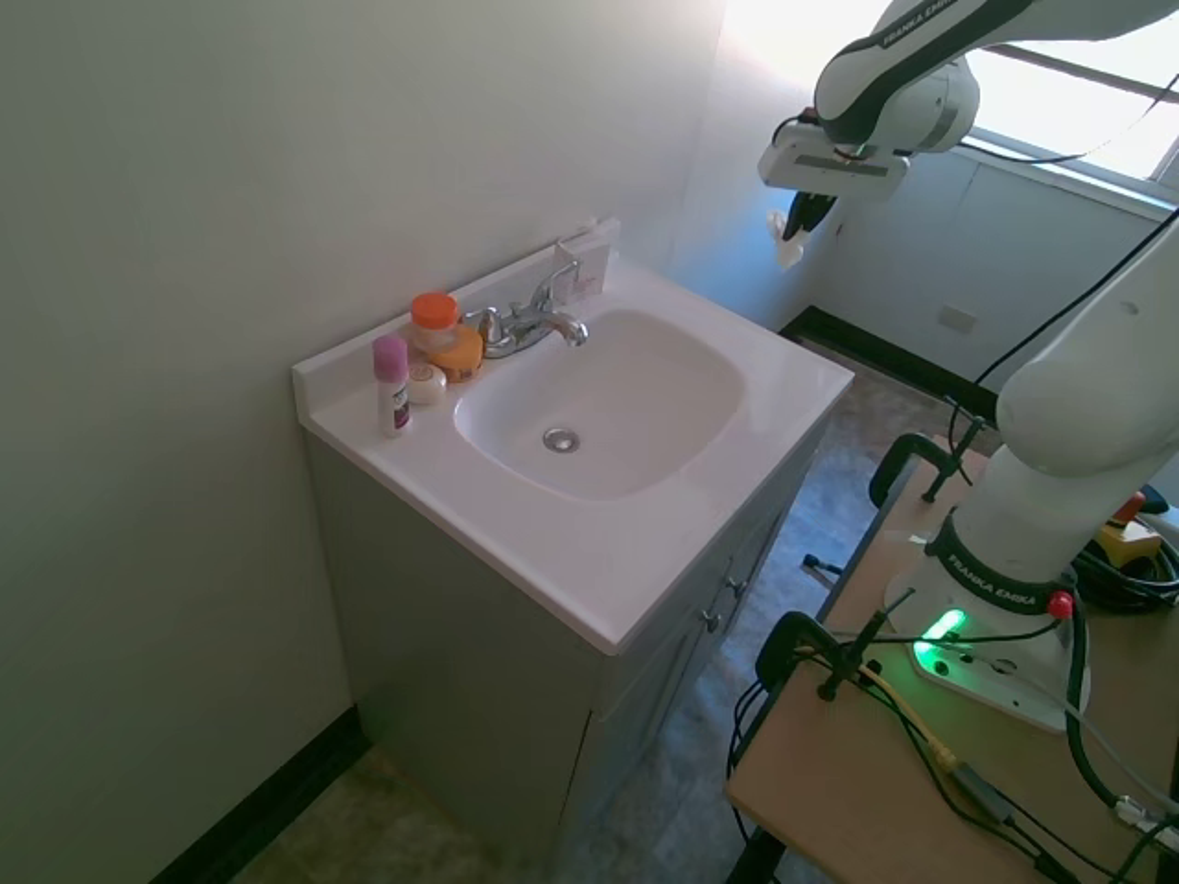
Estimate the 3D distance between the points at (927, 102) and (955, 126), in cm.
4.9
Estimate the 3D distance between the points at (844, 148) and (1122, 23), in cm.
34.1
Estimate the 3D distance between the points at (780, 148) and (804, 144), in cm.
3.0
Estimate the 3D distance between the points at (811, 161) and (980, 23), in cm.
32.2
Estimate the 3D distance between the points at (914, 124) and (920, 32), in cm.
11.6
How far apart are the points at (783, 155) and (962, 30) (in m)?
0.30
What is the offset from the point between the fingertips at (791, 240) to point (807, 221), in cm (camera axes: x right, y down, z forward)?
1.3, -1.5, -4.0
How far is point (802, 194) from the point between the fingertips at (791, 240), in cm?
8.0
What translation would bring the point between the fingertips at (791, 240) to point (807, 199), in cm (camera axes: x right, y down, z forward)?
0.3, -3.6, -7.3
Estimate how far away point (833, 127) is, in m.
0.79
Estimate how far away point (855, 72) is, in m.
0.75
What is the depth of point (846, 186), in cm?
99.2
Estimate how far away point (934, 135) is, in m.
0.80
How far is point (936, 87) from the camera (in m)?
0.77
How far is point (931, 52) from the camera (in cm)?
67.9
